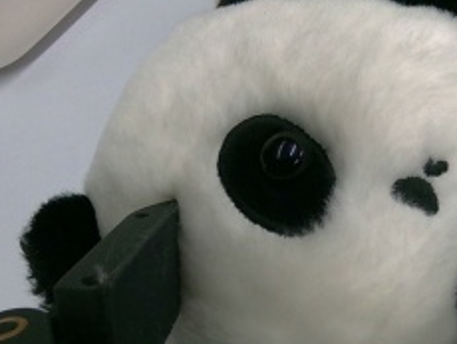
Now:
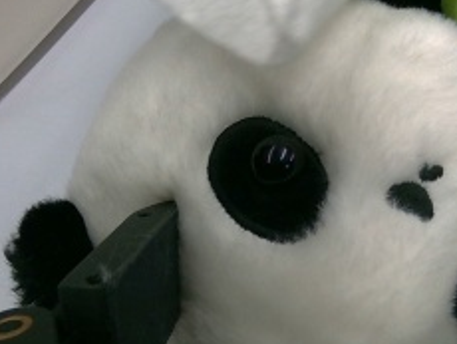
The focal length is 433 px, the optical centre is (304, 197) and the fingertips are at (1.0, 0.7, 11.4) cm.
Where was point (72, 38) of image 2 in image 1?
[102, 8]
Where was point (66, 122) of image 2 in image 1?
[94, 91]
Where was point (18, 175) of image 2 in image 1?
[45, 144]
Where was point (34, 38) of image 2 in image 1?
[67, 4]
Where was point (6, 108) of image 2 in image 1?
[37, 71]
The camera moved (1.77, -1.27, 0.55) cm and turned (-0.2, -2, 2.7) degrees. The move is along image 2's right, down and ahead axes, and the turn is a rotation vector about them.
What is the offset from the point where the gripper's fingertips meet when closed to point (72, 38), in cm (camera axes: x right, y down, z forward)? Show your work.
Match in image 1: (102, 8)
Lens distortion: small
Without the rotation = (102, 8) rotated by (0.2, 2, -2.7) degrees = (111, 18)
Parallax in x = 111 - 72 = 39 px
Pixels from centre = 111 - 304 = -193 px
Depth = (focal length · move right - pixels from centre · move ahead) / parallax = (433 · 1.77 - (-193) · 0.55) / 39 = (766.41 - (-106.15)) / 39 = 872.56 / 39 = 22.4 cm
Right of the camera = (x - centre x) · depth / focal length = (72 - 304) · 22.4 / 433 = -12.0 cm
Down from the camera = (y - centre y) · depth / focal length = (38 - 197) · 22.4 / 433 = -8.2 cm
Offset = (right, down, depth) - fingertips = (-12.0, -8.2, 22.4) - (1.0, 0.7, 11.4) = (-13.0, -8.9, 11.0) cm
If I closed now, would that point be between the fingertips? no
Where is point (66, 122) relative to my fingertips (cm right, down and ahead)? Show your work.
Match in image 1: (94, 91)
Lens distortion: small
Without the rotation = (94, 91) rotated by (0.2, 2, -2.7) degrees = (108, 101)
Parallax in x = 108 - 66 = 42 px
Pixels from centre = 108 - 304 = -196 px
Depth = (focal length · move right - pixels from centre · move ahead) / parallax = (433 · 1.77 - (-196) · 0.55) / 42 = (766.41 - (-107.8)) / 42 = 874.21 / 42 = 20.8 cm
Right of the camera = (x - centre x) · depth / focal length = (66 - 304) · 20.8 / 433 = -11.4 cm
Down from the camera = (y - centre y) · depth / focal length = (122 - 197) · 20.8 / 433 = -3.6 cm
Offset = (right, down, depth) - fingertips = (-11.4, -3.6, 20.8) - (1.0, 0.7, 11.4) = (-12.4, -4.3, 9.4) cm
If I closed now, would that point be between the fingertips? no
